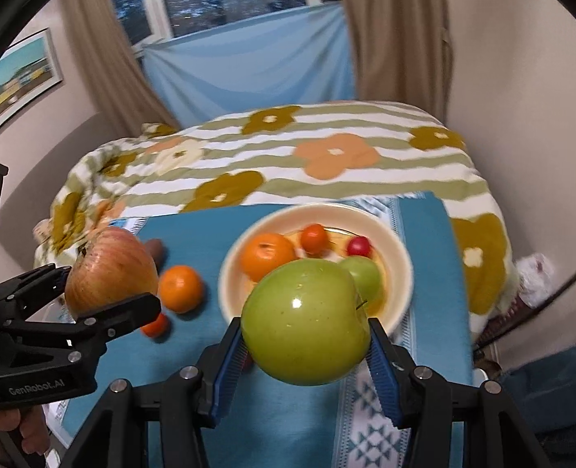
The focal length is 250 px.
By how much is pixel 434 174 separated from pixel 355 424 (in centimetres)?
67.4

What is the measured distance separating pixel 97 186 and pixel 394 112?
4.637 feet

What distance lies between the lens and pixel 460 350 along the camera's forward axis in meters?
0.178

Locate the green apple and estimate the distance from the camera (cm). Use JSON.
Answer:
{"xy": [306, 322], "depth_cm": 7.8}

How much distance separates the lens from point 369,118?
0.930 metres

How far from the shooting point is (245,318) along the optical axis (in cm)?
9.4

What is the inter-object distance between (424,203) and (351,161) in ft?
1.545

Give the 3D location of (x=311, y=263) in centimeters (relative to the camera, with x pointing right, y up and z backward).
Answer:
(0.9, -1.1, -9.4)

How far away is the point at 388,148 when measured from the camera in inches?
30.42

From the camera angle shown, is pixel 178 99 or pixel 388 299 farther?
pixel 178 99

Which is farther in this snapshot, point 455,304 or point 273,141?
point 273,141

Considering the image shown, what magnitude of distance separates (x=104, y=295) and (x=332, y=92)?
1556 mm

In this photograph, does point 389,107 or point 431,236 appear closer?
point 431,236

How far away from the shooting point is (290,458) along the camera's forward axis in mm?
154

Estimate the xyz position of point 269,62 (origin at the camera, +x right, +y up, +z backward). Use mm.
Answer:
(-122, 1017, -1228)

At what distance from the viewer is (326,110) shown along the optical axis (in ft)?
3.381

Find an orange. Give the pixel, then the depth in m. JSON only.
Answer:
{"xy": [180, 287], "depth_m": 0.260}

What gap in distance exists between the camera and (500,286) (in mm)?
407

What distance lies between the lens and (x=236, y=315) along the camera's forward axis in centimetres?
23.5
